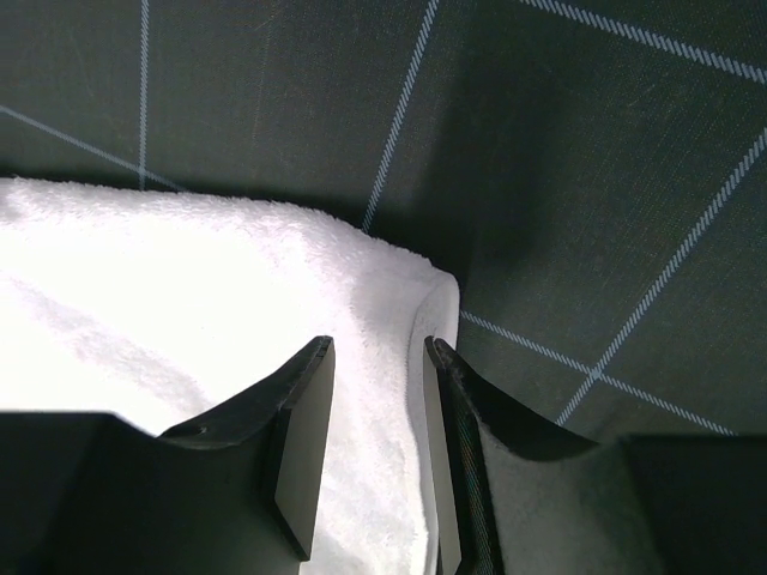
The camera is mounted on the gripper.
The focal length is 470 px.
Am I to the right of the towel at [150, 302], meaning I should slide left?
Yes
At what distance from the camera does the towel appear?
22.0 cm, roughly.
